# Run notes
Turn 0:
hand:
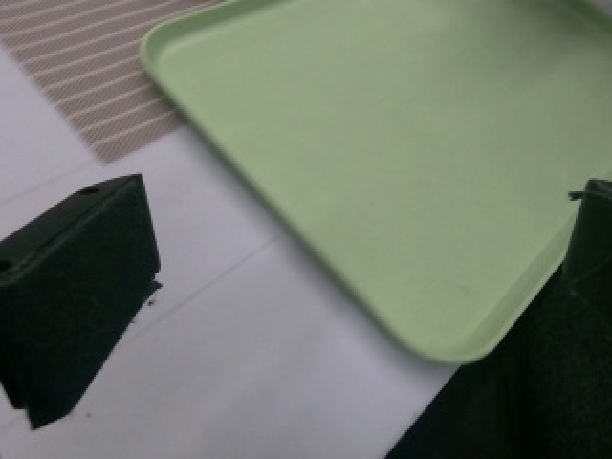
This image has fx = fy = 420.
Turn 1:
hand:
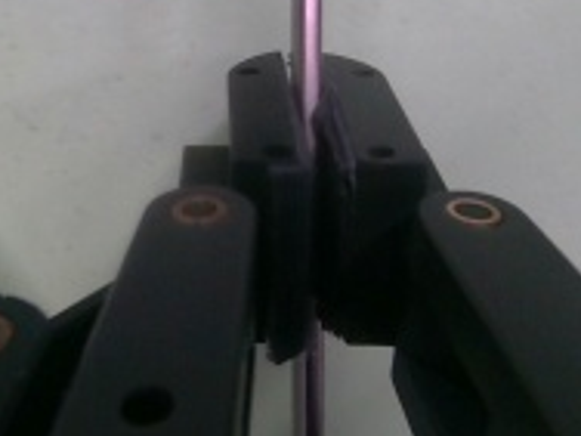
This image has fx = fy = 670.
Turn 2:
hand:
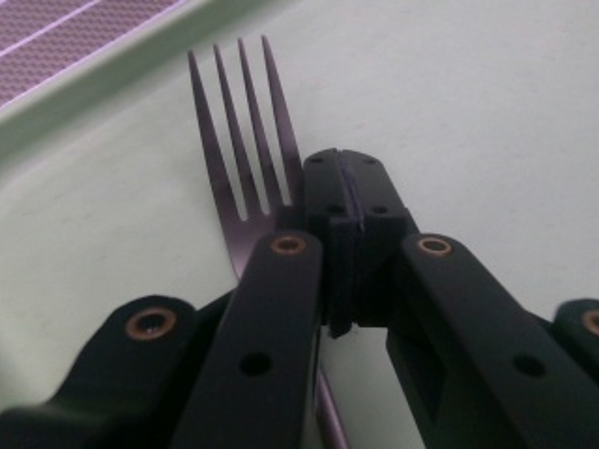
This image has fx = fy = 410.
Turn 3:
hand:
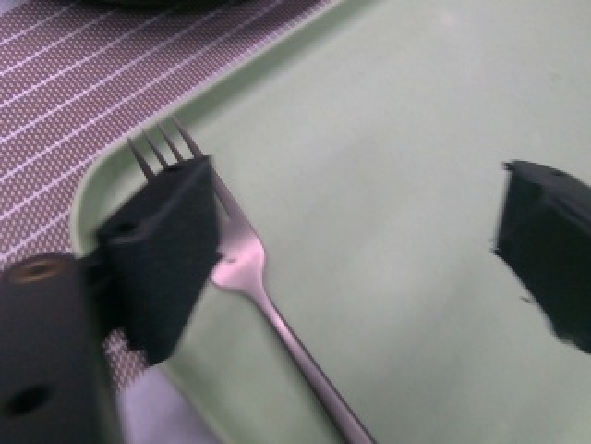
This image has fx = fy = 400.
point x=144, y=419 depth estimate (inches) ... 5.4
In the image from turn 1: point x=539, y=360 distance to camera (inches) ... 2.3
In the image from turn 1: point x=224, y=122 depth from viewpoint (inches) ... 4.4
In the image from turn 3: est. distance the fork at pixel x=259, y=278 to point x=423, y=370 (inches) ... 2.7
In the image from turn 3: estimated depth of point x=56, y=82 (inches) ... 6.6
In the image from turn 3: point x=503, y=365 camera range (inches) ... 5.6
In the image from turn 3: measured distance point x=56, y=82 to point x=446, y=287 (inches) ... 6.8
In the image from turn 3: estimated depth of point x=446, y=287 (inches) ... 5.9
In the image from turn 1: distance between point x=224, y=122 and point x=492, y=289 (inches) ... 2.3
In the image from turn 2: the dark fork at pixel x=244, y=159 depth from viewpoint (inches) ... 4.2
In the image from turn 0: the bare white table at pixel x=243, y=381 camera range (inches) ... 7.0
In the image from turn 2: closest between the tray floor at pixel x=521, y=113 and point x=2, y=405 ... point x=2, y=405
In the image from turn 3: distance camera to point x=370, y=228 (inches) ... 6.1
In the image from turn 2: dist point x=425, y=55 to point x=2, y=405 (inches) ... 5.4
